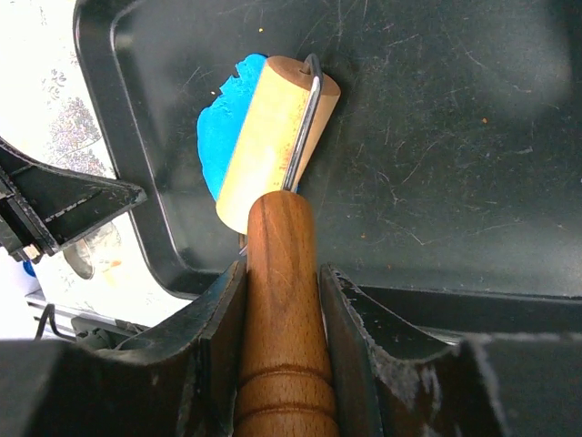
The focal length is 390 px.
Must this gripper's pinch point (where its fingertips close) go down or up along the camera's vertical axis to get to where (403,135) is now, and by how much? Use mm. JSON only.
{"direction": "up", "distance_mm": 61}

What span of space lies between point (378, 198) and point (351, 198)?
1.7cm

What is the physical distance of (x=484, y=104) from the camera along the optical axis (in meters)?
0.170

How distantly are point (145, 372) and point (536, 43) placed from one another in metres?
0.178

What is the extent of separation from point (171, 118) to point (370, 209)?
0.166m

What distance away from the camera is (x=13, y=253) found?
262 millimetres

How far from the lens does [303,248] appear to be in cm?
13.6

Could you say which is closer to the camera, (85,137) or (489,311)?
(489,311)

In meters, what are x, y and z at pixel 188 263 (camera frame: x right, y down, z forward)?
(-0.090, 0.040, 0.346)

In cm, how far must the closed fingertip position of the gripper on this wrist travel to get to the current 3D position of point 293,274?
2.4

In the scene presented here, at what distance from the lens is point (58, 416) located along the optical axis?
0.035 meters

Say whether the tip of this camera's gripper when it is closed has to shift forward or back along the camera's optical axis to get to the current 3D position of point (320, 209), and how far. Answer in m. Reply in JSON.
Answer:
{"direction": "forward", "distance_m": 0.091}

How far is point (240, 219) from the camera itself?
8.96 inches

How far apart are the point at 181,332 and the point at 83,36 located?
314 mm

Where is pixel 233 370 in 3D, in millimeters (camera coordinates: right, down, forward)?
(-16, 43, 111)

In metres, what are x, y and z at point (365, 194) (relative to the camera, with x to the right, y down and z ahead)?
(0.041, -0.013, 0.218)

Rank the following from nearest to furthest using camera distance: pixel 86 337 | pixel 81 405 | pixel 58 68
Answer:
pixel 81 405
pixel 58 68
pixel 86 337

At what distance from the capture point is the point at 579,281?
0.562ft

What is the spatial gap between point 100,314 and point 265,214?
0.443 meters

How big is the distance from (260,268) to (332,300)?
0.029 meters

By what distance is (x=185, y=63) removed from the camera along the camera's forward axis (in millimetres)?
264

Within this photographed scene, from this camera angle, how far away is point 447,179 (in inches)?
7.47

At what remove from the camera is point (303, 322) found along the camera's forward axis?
113 millimetres

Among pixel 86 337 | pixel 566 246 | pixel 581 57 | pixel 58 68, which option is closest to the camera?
pixel 581 57

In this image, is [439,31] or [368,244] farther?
[368,244]

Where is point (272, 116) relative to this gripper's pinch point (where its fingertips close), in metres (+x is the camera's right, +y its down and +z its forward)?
(-0.007, -0.069, 0.042)
